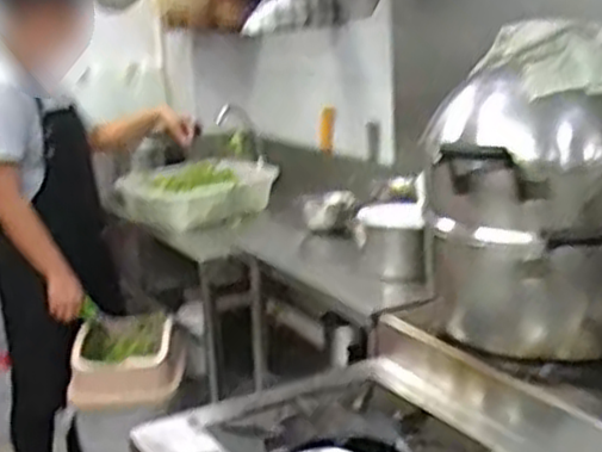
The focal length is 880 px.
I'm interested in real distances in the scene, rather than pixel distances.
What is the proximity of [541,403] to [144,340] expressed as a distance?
1361 mm

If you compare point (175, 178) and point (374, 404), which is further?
point (175, 178)

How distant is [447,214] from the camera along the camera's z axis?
138.3 cm

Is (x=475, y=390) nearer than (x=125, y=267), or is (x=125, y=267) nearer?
(x=475, y=390)

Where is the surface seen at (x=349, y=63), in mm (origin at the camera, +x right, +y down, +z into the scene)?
(146, -483, 2615)

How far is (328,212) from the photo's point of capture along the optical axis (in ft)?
7.349

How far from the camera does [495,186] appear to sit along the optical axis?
129.6 cm

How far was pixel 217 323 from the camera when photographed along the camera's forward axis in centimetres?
255.4

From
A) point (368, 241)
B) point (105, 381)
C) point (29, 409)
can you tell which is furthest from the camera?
point (29, 409)

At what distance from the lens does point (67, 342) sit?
7.603 ft

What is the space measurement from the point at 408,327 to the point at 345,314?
63.2 centimetres

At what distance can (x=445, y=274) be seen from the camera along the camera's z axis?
55.83 inches

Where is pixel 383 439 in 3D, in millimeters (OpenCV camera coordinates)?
(123, 320, 1317)

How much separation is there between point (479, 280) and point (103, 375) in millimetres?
1182

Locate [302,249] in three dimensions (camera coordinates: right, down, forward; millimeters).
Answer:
(3, 61, 2266)

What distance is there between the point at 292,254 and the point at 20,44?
831 mm

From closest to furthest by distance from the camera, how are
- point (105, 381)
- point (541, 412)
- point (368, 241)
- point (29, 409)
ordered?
1. point (541, 412)
2. point (368, 241)
3. point (105, 381)
4. point (29, 409)

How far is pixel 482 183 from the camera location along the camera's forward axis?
1.296m

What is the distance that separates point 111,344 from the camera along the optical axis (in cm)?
235.4

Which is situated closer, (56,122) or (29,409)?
(56,122)

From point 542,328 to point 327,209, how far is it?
3.264ft

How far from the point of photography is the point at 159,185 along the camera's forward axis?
2599 mm

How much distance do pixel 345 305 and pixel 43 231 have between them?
0.842 m
